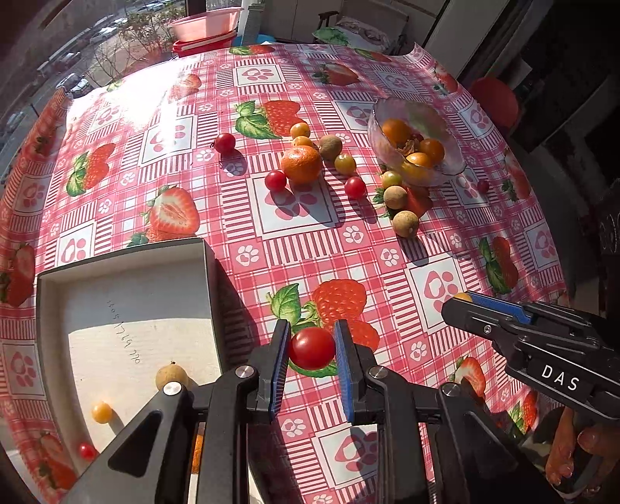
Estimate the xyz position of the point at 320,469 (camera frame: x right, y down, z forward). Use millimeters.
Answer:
(7, 178, 152)

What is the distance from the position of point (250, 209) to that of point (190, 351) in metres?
0.133

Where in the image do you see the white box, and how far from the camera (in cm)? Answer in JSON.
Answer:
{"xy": [128, 306], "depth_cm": 15.9}

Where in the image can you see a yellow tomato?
[102,412]

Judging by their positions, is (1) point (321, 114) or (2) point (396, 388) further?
(1) point (321, 114)

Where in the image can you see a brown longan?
(171, 377)

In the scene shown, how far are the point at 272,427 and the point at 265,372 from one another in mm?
122

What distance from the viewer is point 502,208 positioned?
0.274 m

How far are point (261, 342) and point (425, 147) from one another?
0.893 ft

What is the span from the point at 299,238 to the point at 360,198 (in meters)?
0.078

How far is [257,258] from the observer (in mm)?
196

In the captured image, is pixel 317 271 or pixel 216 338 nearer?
pixel 216 338

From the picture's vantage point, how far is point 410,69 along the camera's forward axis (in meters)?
0.352

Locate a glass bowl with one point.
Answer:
(451, 170)

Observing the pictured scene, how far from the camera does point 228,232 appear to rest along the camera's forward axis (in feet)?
0.649

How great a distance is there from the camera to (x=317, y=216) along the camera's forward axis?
216 mm

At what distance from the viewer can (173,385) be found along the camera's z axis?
2.54 inches

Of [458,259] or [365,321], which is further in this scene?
[458,259]

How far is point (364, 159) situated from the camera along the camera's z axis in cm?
24.8

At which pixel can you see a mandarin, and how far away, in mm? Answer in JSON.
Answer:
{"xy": [301, 164], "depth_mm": 195}

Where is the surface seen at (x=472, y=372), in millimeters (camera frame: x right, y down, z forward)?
(175, 118, 200)

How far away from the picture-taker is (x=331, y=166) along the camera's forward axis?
236mm

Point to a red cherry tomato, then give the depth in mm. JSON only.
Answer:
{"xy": [312, 347], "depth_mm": 103}
